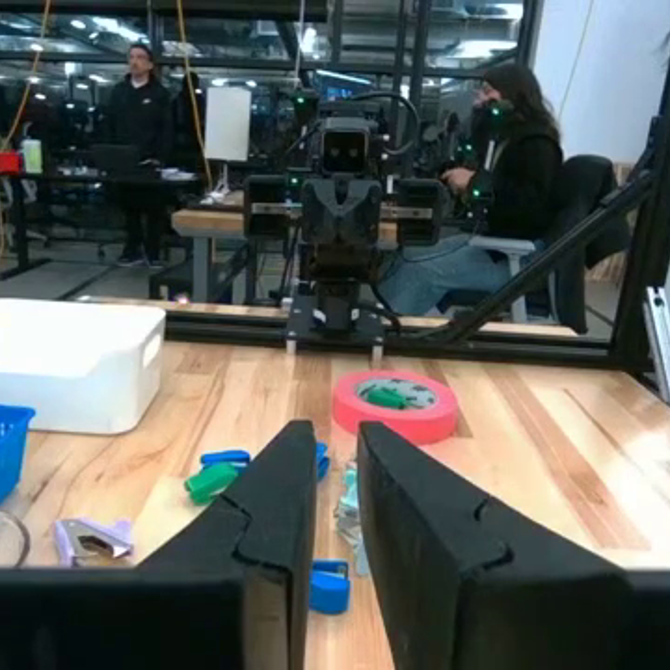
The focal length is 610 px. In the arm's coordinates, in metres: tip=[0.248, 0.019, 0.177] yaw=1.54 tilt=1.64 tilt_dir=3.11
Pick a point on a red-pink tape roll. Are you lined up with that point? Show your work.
Red-pink tape roll: pixel (425, 425)
Spot straight below the gripper: below the picture
Error right in the picture ≈ 0.121 m
Error up in the picture ≈ 0.390 m
Picture right, in the arm's axes = (cos(yaw), sin(yaw)) = (cos(1.54), sin(1.54)) = (0.031, 1.000)
Picture up, in the arm's axes = (-sin(yaw), cos(yaw)) = (-1.000, 0.031)
Move = error right × picture right + error up × picture up = 0.121 × (0.031, 1.000) + 0.390 × (-1.000, 0.031) = (-0.386, 0.133) m
Goal = tip + move = (0.248, 0.019) + (-0.386, 0.133) = (-0.138, 0.152) m
Distance to move = √((-0.386)² + 0.133²) = 0.408 m
Lined up (within 0.02 m)? 0.408 ≥ 0.02, so no
